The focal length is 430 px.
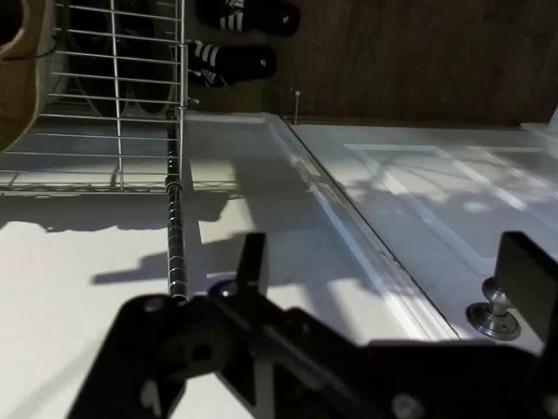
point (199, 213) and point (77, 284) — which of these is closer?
point (77, 284)

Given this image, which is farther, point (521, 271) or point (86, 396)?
point (521, 271)

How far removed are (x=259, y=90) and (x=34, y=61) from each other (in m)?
0.967

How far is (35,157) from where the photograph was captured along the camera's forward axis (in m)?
0.912

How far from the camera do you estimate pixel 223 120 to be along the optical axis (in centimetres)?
136.2

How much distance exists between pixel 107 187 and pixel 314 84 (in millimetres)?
880

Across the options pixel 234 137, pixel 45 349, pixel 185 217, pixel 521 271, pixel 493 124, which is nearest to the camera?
pixel 521 271

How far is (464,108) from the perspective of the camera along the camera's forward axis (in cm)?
164.7

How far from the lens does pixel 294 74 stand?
143.7 cm

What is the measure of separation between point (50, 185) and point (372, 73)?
3.627 feet

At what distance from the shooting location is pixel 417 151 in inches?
50.09

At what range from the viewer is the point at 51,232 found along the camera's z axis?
67.9cm

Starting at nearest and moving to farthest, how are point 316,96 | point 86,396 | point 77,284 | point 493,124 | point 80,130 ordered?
point 86,396
point 77,284
point 80,130
point 316,96
point 493,124

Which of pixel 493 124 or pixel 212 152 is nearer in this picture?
pixel 212 152

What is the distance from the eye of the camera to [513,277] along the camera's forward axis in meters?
0.145

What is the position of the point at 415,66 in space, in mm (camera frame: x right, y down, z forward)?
(493, -519, 1518)

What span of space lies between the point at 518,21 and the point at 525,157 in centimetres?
56.6

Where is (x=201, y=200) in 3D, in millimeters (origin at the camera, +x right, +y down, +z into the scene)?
(-149, -17, 834)

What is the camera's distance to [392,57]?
4.864 feet

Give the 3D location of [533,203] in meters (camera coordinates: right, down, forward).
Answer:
(0.608, -0.015, 0.984)

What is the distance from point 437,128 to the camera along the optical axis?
1.548 meters

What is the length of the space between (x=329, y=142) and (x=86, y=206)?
0.714 meters

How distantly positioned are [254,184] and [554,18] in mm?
1433
